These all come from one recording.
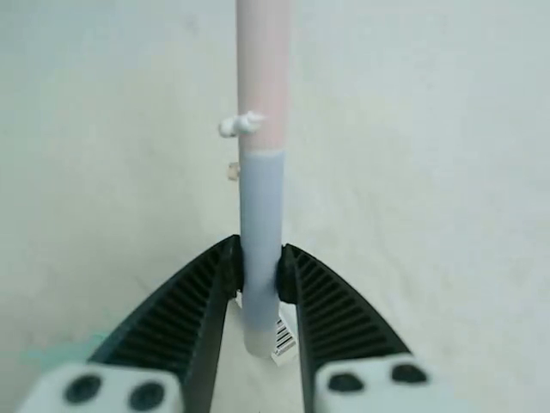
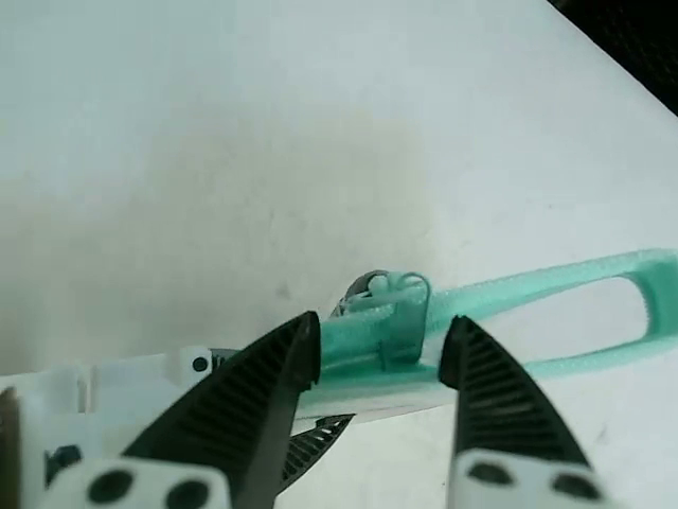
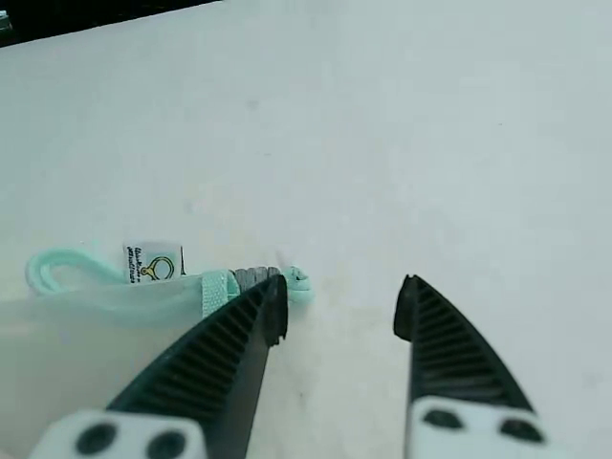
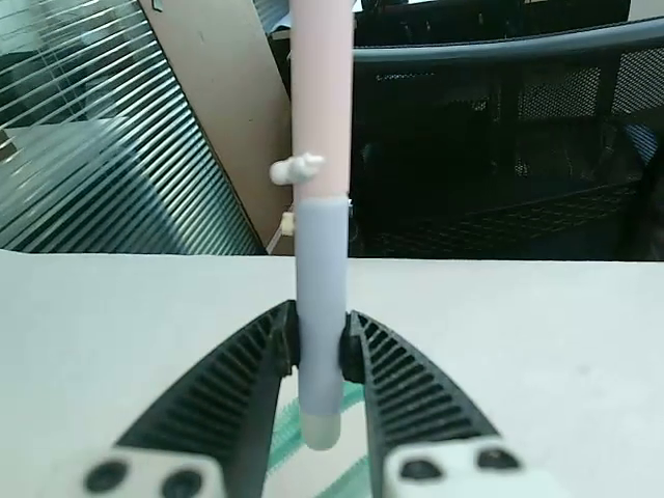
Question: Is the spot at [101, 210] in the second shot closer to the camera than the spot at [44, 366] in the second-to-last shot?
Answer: No

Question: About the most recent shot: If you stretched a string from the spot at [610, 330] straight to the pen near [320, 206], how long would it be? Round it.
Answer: 35 centimeters

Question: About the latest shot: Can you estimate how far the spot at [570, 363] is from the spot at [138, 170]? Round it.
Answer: 87 centimeters

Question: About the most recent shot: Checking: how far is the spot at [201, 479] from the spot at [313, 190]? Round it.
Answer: 7 centimeters

